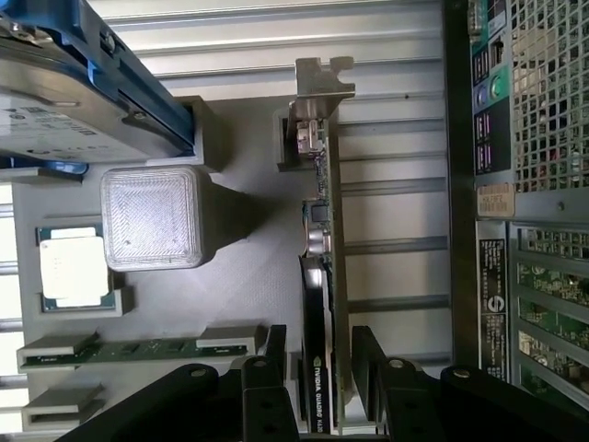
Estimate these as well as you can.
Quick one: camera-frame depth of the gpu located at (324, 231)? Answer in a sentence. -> Looking through the camera, the gpu located at (324, 231) is about 16 cm away.
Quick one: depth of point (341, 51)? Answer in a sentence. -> Looking through the camera, point (341, 51) is about 24 cm away.
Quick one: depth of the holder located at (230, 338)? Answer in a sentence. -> Looking through the camera, the holder located at (230, 338) is about 22 cm away.
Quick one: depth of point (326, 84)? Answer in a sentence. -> Looking through the camera, point (326, 84) is about 12 cm away.
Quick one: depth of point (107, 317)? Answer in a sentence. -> Looking through the camera, point (107, 317) is about 23 cm away.
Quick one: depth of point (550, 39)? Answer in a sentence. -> Looking through the camera, point (550, 39) is about 15 cm away.
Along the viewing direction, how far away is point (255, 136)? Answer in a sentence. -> Point (255, 136) has a depth from the camera of 24 cm.
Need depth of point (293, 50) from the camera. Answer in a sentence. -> The depth of point (293, 50) is 24 cm.
